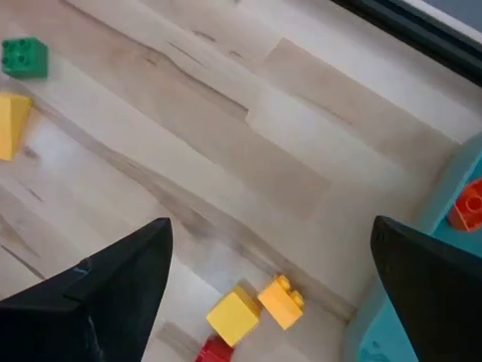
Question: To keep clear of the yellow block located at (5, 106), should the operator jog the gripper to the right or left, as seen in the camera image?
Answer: Right.

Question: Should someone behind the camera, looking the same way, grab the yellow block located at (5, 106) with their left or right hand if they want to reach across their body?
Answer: Right.

